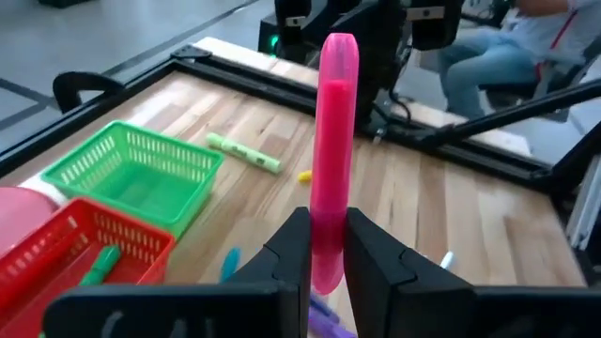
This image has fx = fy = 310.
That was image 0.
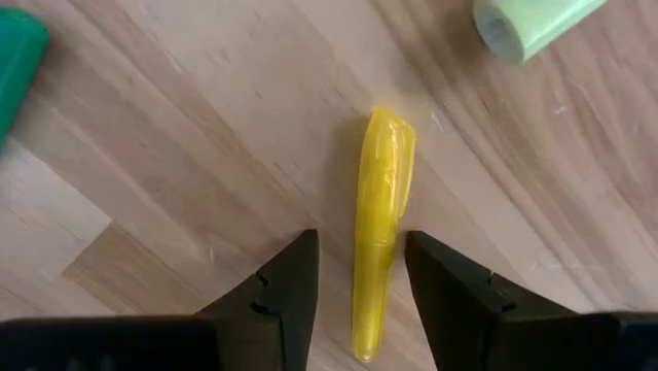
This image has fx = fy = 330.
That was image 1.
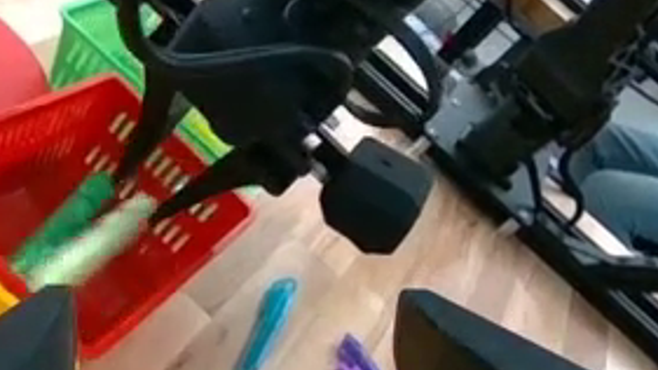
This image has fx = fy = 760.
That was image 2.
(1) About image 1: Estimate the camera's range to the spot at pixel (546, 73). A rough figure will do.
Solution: 8 cm.
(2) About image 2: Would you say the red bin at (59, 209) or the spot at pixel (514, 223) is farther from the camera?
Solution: The spot at pixel (514, 223).
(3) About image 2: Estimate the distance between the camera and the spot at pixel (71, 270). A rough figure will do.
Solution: 34 cm.
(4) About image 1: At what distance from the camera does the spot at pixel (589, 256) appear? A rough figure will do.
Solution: 10 cm.
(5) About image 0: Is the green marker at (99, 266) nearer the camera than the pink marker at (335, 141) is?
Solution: No.
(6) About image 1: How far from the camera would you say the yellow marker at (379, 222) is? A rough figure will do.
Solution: 9 cm.
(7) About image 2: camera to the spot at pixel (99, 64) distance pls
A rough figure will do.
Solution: 41 cm.
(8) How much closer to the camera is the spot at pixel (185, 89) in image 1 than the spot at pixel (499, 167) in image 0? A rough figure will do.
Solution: 44 cm.
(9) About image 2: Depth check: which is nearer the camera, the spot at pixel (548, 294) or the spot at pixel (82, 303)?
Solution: The spot at pixel (82, 303).
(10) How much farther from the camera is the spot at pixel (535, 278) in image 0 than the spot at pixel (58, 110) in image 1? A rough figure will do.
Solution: 30 cm.
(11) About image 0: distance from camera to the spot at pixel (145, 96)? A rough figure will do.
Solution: 53 cm.
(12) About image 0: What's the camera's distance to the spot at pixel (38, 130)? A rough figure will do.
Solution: 40 cm.
